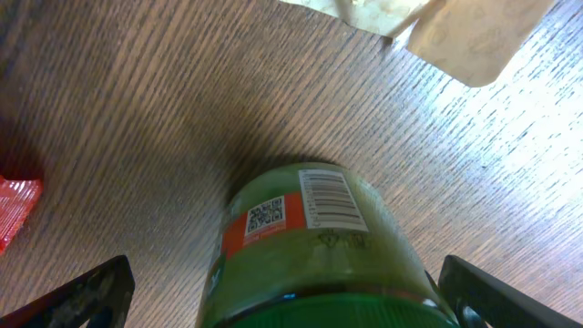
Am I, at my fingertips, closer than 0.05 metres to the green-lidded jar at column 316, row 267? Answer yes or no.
Yes

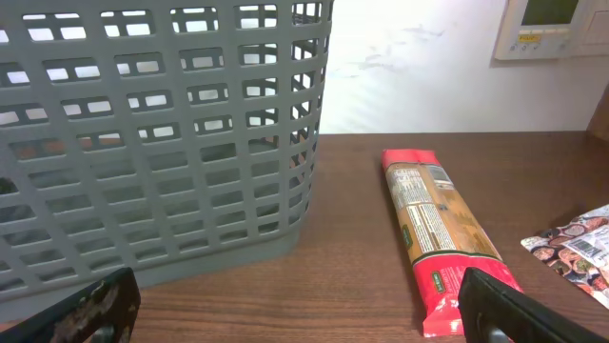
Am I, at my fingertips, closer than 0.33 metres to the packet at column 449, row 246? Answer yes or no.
Yes

